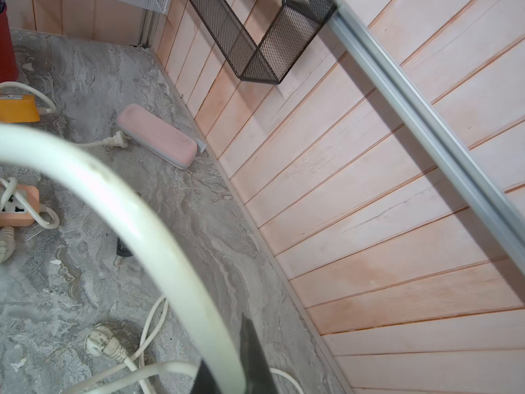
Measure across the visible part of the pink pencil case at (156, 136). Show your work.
Real span ≈ 7.1 cm
Opposite edges: (148, 149), (165, 122)
Span in pixels = √((165 − 148)² + (149 − 122)²) = 32 px
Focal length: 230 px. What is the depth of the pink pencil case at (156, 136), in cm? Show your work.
Depth = focal length × real span / span in pixels = 230 × 7.1 / 32 = 51.0 cm
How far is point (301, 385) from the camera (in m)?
0.440
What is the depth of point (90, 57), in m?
0.550
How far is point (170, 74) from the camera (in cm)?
68.2
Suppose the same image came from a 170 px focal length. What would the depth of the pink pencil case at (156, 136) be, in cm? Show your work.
Depth = focal length × real span / span in pixels = 170 × 7.1 / 32 = 37.7 cm
